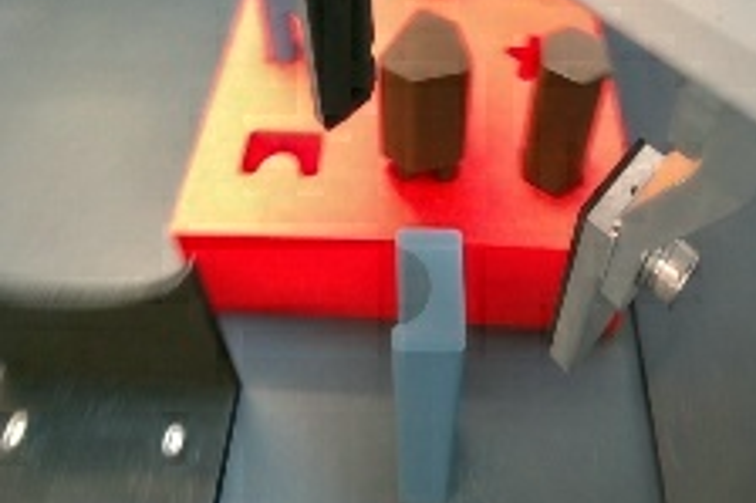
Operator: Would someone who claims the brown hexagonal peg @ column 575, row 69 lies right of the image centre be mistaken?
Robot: No
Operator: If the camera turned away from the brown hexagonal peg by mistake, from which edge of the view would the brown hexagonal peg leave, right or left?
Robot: Right
